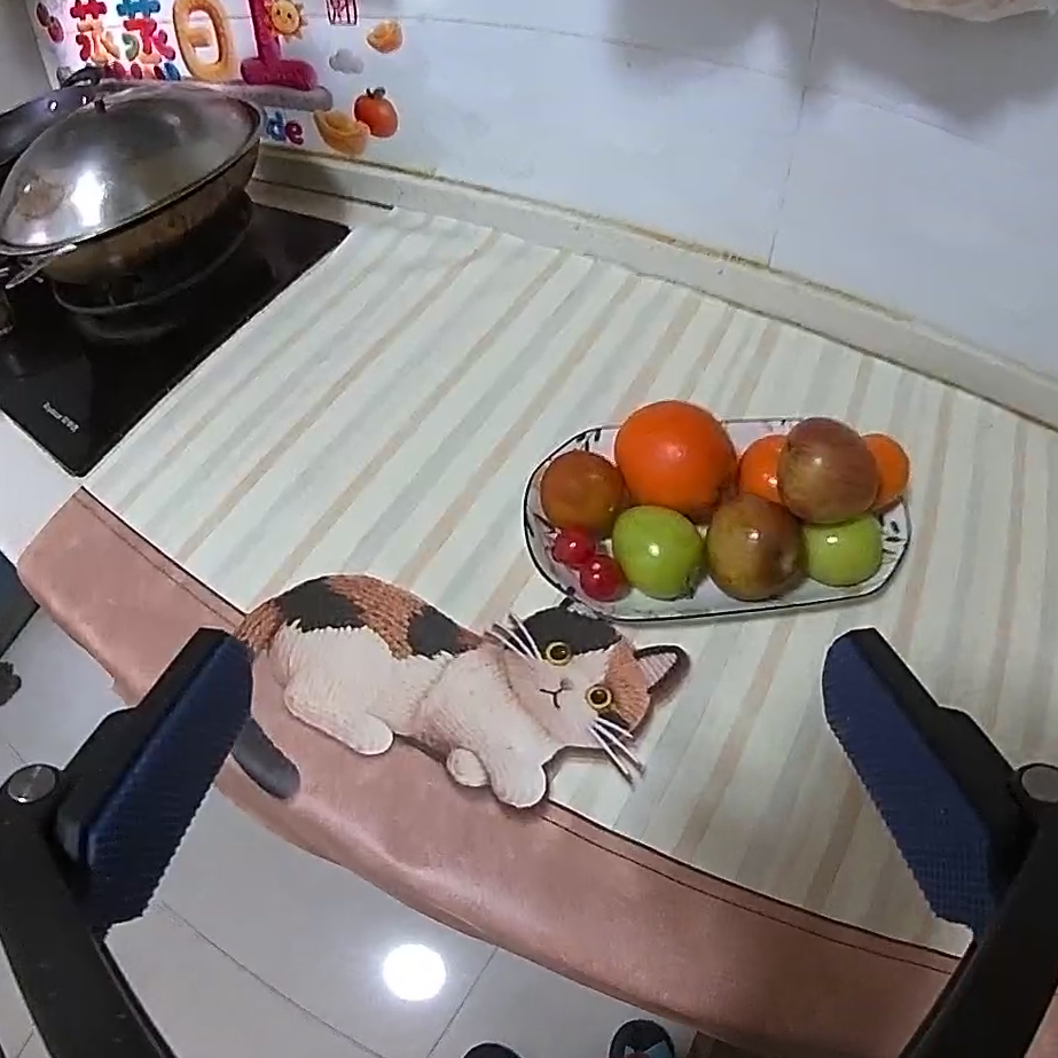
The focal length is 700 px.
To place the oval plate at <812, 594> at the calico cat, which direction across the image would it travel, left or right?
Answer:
left
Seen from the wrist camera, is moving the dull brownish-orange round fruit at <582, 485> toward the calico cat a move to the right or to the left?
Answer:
left
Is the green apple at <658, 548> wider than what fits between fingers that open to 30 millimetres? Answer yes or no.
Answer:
yes
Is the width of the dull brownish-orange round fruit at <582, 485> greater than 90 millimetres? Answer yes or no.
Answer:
no
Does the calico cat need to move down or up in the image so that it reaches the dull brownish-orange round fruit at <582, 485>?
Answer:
up
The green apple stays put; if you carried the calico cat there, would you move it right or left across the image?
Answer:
right
